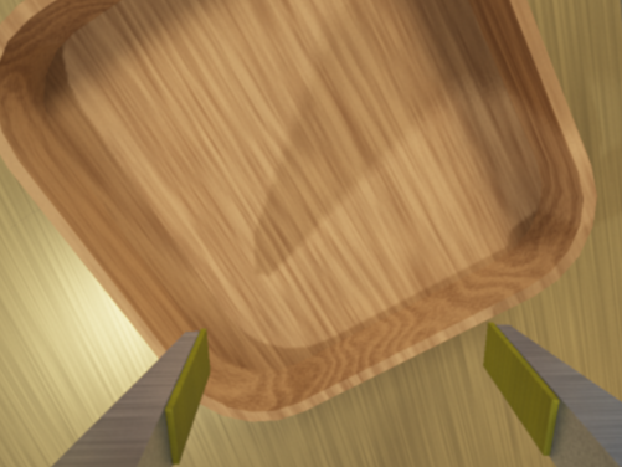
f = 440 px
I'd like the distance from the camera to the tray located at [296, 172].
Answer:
Roughly 13.1 cm.
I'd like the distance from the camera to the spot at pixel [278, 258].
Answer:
Roughly 13.9 cm.
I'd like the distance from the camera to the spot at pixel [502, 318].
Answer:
Roughly 15.0 cm.
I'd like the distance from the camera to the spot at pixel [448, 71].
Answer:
Roughly 12.4 cm.
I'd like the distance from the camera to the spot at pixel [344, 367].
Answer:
Roughly 13.4 cm.
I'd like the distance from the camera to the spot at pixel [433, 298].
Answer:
Roughly 14.1 cm.
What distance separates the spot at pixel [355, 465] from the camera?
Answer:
It's about 16.7 cm away.
